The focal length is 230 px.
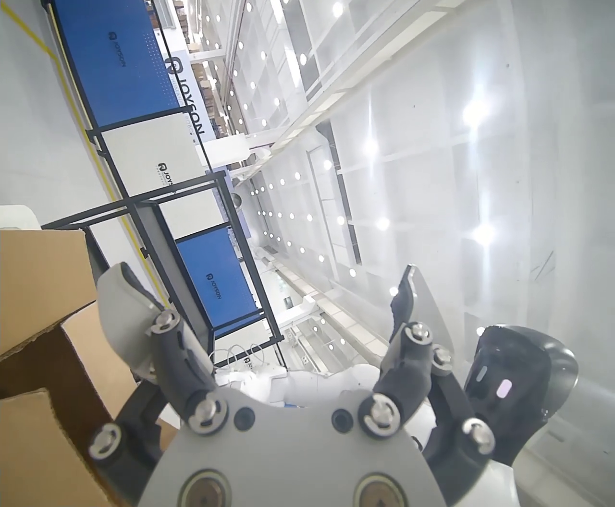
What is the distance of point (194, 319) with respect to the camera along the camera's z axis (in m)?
1.065

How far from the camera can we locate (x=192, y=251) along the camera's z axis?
291.9 cm

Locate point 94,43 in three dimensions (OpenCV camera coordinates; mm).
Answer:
(-2056, -2219, 2096)

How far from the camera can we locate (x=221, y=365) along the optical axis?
1.033 meters

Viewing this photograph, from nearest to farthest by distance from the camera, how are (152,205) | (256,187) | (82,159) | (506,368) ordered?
(506,368) → (152,205) → (82,159) → (256,187)

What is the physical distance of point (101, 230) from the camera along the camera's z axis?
2131 millimetres

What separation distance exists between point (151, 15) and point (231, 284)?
328.4cm

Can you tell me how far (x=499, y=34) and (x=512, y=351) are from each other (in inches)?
172.98

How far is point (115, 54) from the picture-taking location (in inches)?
86.33

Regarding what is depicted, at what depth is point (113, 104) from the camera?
7.613ft

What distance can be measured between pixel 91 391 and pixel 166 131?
3053mm

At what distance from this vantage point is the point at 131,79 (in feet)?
7.581

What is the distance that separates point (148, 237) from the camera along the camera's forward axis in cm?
85.0

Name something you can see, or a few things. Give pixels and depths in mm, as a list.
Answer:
- box (44,289): 249 mm

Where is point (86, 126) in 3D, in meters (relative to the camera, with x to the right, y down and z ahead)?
(-2.238, -1.422, 2.316)

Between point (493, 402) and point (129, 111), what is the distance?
350.0 centimetres

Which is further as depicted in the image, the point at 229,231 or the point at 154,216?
the point at 229,231

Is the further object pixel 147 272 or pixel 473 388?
pixel 147 272
